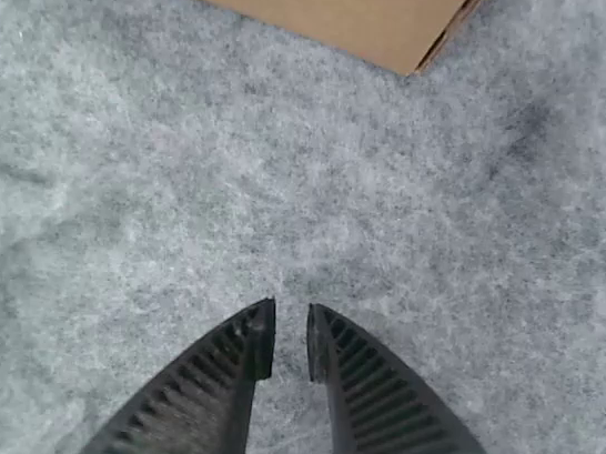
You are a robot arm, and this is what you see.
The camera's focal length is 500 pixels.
| the surface at (7, 221) to the surface at (393, 437) straight line (centimeters) | 11 |
| est. distance the surface at (448, 235) to the surface at (395, 180) (centimeters) | 2 |
| depth to the surface at (335, 46) (centimeters) | 15 |
| the surface at (559, 221) range from camera (centimeters) | 15 |
| estimated depth of the surface at (184, 389) (centimeters) | 10 |
| estimated depth of the surface at (7, 221) (centimeters) | 14 |
| nearest pick (the surface at (395, 180), the surface at (393, 437)) | surface at (393, 437) |
| the surface at (448, 235) depth from viewpoint (centimeters) | 15 |
